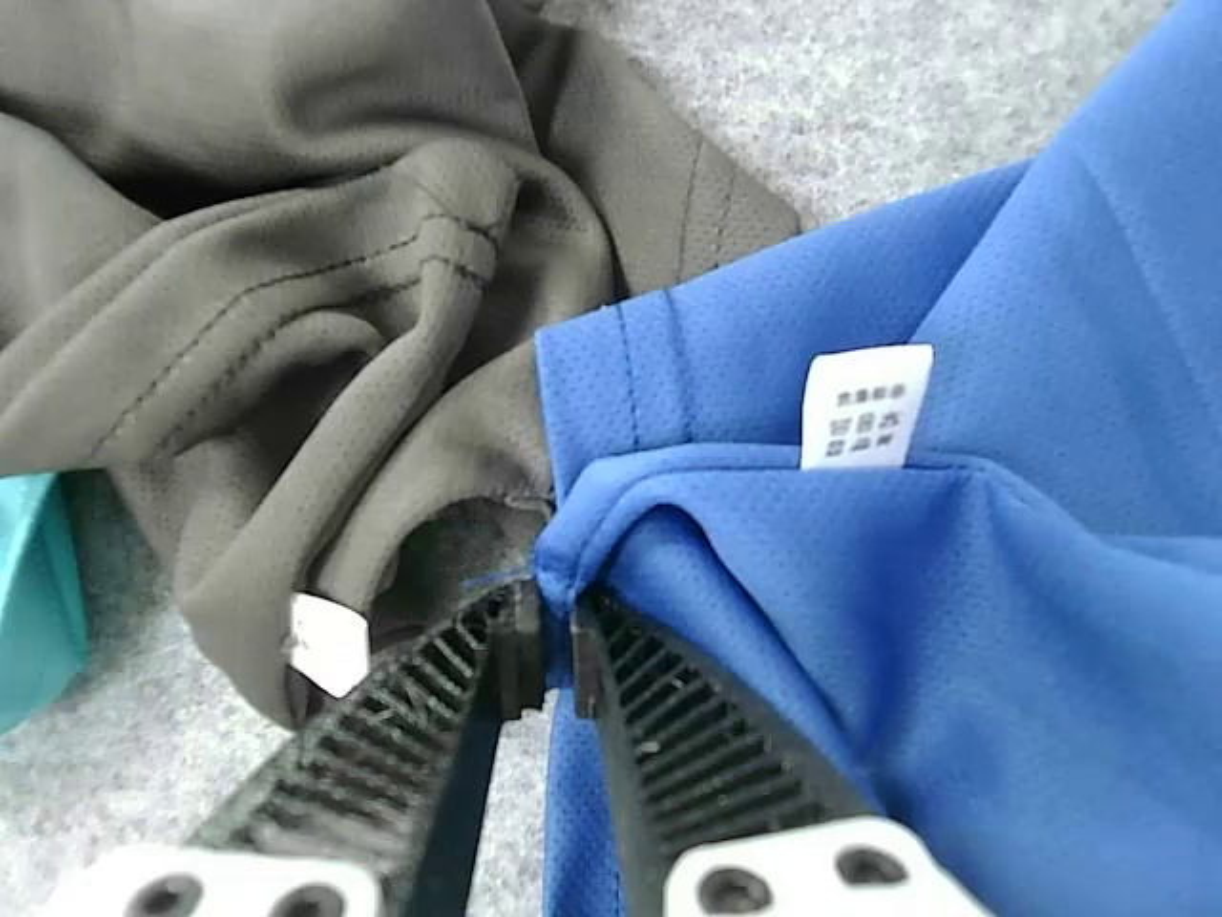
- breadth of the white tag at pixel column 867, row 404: 1.4 cm
